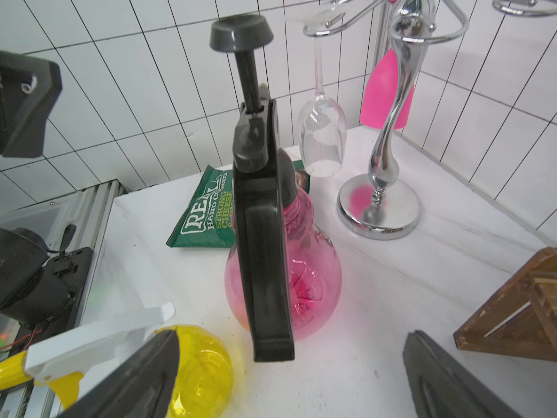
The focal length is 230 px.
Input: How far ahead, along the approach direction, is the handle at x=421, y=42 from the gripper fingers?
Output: About 8 in, forward only.
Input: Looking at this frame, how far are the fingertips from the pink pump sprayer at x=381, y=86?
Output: About 15 in from the pink pump sprayer at x=381, y=86.
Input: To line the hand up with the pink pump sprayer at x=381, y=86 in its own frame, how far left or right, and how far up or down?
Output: In the gripper's own frame, pointing the fingers straight at the pink pump sprayer at x=381, y=86 calls for a shift of 5 in to the right and 3 in up.
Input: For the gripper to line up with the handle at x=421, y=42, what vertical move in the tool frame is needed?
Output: About 5 in up.
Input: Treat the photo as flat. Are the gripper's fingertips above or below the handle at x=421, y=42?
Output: The gripper's fingertips appear below the handle at x=421, y=42 in the photo.
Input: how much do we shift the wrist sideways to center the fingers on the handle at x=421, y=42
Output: Approximately 5 in to the right.
